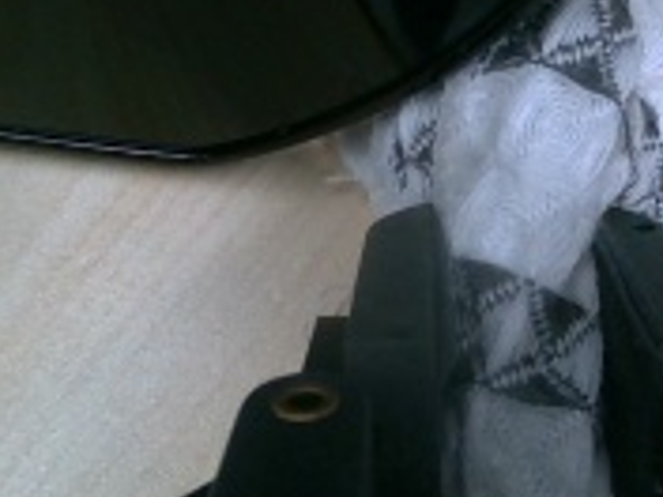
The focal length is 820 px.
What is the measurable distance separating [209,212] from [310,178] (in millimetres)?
16

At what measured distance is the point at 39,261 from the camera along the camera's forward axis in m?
0.124

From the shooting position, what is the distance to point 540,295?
0.078 meters

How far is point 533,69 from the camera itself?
81mm

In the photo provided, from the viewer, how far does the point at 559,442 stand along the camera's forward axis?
3.10 inches

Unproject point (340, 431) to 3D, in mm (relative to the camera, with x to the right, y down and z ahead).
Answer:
(1, 14, 63)

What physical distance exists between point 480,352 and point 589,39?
0.113 ft

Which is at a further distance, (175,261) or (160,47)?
(175,261)

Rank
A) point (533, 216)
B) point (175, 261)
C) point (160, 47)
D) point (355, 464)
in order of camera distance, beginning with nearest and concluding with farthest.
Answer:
point (355, 464), point (533, 216), point (160, 47), point (175, 261)

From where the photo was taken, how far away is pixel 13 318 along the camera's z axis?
122 mm

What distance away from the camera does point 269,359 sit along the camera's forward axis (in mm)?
122

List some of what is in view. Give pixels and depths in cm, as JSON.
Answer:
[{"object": "bunched white cloth", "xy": [578, 148], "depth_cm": 8.1}]

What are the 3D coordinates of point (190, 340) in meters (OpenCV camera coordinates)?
(-0.020, 0.013, 0.122)

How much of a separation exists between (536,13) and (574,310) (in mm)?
30

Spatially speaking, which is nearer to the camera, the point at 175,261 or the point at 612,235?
the point at 612,235

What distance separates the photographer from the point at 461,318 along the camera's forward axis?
81 millimetres

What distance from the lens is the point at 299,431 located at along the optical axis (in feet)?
0.209
